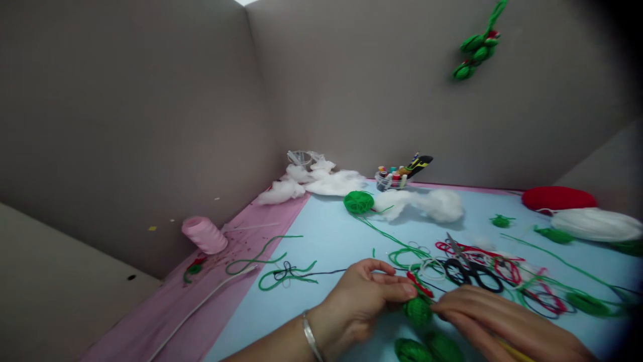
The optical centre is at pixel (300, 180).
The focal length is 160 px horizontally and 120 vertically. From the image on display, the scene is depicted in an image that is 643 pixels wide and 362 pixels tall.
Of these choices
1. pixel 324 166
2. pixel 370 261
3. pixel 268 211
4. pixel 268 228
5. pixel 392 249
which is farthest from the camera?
pixel 324 166

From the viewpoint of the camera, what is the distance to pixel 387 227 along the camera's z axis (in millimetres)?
364

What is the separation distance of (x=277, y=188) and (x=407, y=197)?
0.33m

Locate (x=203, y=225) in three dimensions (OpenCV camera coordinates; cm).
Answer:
(-18.3, 11.2, 29.7)

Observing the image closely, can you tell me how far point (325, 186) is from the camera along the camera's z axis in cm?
48.6

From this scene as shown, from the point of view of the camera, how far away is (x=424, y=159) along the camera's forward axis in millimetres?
412

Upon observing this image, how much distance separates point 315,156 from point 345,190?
0.18 metres

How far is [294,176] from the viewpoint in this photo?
512mm

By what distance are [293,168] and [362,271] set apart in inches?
14.56

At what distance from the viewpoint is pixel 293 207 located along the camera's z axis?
462 mm

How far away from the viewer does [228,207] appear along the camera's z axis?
0.45 meters

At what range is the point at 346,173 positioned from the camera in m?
0.53

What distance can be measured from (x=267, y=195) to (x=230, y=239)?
0.16 metres

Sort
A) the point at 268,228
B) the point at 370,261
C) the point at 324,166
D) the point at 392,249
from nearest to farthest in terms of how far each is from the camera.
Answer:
the point at 370,261 < the point at 392,249 < the point at 268,228 < the point at 324,166

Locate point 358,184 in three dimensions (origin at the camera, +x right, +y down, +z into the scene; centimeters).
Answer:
(19.0, 1.3, 52.2)

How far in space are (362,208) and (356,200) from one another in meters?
0.03

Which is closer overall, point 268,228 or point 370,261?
point 370,261

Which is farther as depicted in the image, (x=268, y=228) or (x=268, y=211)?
(x=268, y=211)

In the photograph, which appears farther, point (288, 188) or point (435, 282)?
point (288, 188)

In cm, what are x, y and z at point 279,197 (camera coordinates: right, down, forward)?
(-6.2, 6.0, 45.0)

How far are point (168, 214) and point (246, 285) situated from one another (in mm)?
321

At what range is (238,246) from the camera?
13.59 inches

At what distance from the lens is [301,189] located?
0.48m
